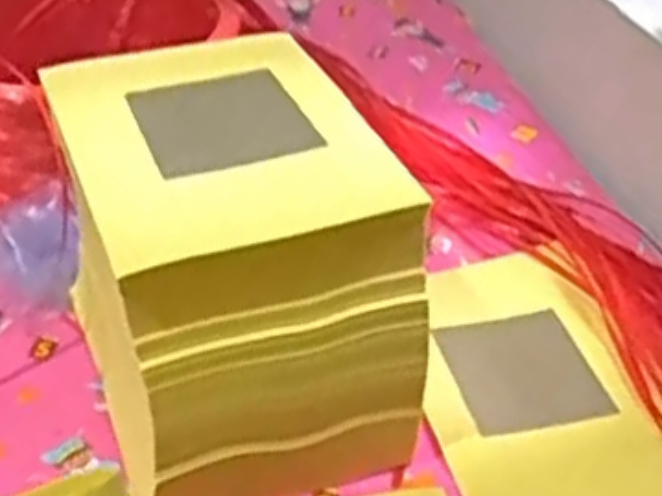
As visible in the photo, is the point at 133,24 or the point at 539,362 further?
the point at 133,24

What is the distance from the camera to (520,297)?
0.759 m

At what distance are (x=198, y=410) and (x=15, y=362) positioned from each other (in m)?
0.204

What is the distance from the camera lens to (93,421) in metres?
0.674

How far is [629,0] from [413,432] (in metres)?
0.404

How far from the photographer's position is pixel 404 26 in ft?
3.719

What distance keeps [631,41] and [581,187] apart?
0.395ft

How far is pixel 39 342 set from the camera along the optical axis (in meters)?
0.729

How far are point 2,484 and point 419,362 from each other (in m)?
0.251

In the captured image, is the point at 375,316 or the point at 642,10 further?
the point at 642,10

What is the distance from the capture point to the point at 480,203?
2.737 ft

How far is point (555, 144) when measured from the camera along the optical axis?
0.936 metres

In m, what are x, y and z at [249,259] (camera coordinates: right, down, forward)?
(-0.039, 0.005, 0.538)

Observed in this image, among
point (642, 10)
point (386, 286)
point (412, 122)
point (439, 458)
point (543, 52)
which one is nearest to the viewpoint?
point (386, 286)

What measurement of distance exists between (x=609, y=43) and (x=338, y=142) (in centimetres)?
37.9

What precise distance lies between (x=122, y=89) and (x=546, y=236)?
12.61 inches

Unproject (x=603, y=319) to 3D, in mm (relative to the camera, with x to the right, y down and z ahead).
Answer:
(183, 48, 739)

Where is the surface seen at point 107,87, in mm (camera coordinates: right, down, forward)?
(-132, -95, 664)

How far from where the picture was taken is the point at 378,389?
1.975 feet

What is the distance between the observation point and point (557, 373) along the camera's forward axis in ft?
2.286

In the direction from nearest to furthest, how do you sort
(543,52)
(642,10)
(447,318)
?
(447,318)
(642,10)
(543,52)

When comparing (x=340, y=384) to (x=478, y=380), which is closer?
(x=340, y=384)

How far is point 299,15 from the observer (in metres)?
1.149
